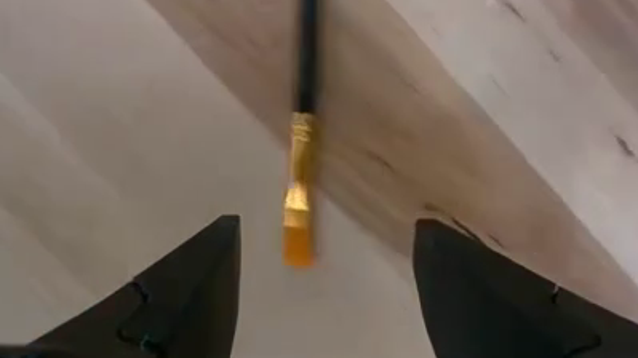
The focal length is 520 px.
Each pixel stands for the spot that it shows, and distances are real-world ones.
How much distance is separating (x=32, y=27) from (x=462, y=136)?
0.12 m

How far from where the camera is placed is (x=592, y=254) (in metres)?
0.14

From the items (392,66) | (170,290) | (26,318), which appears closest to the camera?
(170,290)

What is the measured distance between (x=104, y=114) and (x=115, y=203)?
1.02 inches

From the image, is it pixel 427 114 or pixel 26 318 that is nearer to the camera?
pixel 427 114

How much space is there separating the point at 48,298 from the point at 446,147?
12.5cm

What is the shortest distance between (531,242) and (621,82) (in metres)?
0.04

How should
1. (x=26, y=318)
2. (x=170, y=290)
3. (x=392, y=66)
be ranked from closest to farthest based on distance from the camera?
(x=170, y=290)
(x=392, y=66)
(x=26, y=318)

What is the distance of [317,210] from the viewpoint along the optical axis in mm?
141

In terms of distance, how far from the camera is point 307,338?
0.15 meters

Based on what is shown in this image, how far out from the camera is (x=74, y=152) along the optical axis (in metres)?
0.14

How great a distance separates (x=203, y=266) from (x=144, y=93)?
0.244ft

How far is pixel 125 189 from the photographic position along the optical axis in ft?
0.47

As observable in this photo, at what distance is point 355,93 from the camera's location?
13.4 centimetres

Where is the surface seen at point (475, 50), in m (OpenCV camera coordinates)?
(0.039, -0.032, 0.130)

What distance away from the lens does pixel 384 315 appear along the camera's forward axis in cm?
14.7

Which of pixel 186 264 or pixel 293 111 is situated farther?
pixel 293 111

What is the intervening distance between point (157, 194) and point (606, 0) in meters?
0.12

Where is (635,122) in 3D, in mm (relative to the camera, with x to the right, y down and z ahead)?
(78, -14, 131)

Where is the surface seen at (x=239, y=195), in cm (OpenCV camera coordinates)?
(-2.2, 0.5, 14.2)

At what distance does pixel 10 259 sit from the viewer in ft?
0.50

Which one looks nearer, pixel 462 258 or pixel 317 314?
pixel 462 258

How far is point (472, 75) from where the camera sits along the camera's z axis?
131mm
